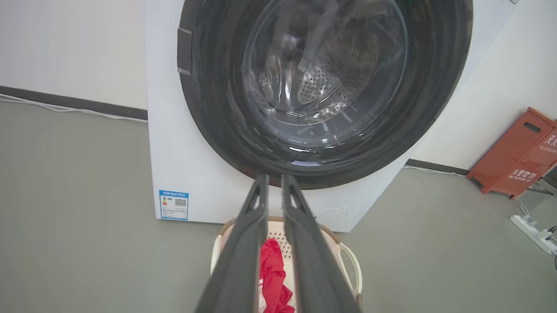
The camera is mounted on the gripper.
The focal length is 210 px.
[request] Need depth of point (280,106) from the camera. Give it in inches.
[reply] 16.8 in
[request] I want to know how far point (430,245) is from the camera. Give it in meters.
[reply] 0.758 m
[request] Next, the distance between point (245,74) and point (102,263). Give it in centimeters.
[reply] 51.2 cm
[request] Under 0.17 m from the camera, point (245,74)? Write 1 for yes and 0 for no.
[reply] 0
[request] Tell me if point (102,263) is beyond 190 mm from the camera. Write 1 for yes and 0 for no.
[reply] 1
